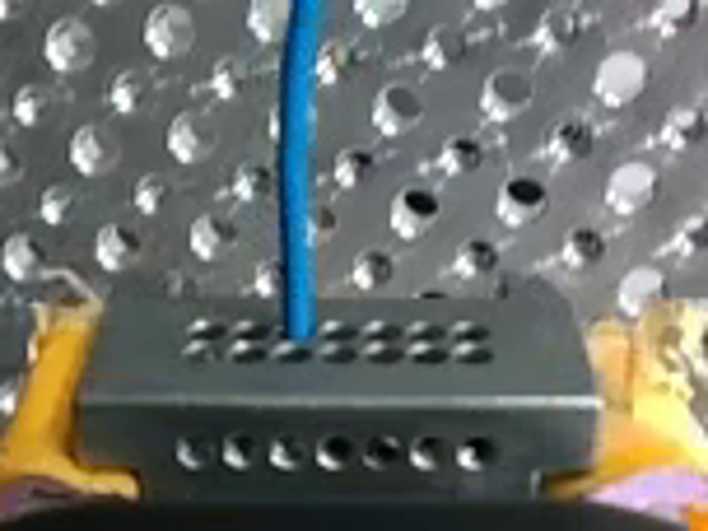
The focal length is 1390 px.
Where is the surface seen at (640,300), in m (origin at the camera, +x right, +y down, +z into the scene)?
(0.054, 0.007, 0.262)

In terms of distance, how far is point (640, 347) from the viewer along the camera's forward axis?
13.0 centimetres

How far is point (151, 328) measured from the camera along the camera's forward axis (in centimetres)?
12.5

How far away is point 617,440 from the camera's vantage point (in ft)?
0.397

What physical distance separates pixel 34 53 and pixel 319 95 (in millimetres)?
55

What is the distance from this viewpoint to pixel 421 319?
0.412ft

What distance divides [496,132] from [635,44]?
2.9 cm

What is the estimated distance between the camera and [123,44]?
0.261 meters

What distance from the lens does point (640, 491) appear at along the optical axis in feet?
0.395

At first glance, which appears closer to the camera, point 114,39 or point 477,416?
point 477,416

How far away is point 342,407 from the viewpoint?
0.374 feet

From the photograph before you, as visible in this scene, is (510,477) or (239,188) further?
(239,188)

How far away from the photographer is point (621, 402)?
4.86 inches

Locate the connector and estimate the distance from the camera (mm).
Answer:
[328,384], 116 mm

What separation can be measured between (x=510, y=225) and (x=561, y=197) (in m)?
0.011

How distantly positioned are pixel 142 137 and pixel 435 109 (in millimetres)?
57

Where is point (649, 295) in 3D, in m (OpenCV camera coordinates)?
(0.055, 0.006, 0.261)
